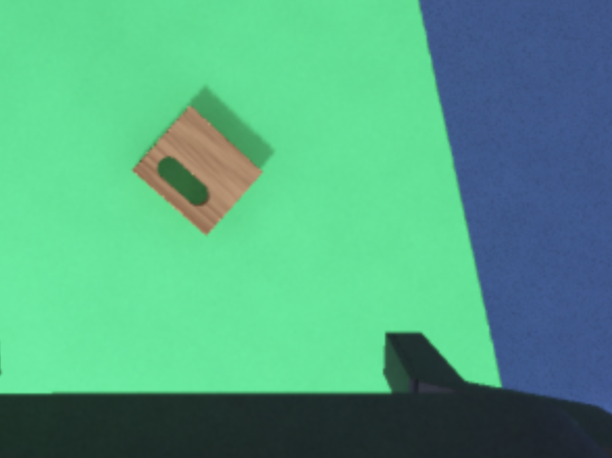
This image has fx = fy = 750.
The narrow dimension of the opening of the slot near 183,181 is 1.4 cm.
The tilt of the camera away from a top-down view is 15 degrees.
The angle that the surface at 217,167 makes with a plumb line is 90 degrees.
